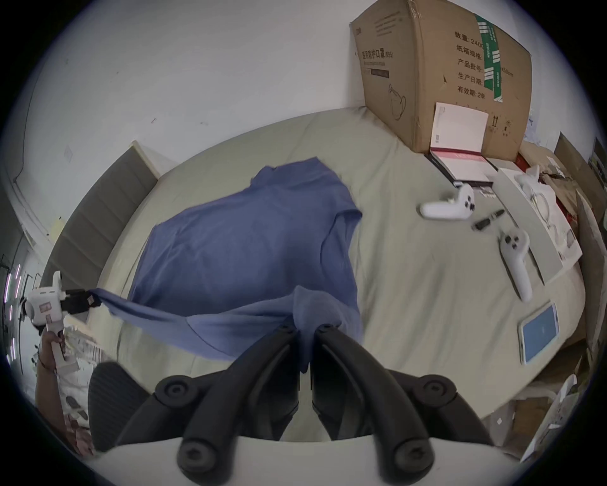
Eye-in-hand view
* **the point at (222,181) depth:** 55 centimetres.
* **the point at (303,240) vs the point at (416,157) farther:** The point at (416,157).
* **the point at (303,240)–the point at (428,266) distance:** 21 centimetres.
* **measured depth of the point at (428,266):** 23 centimetres.
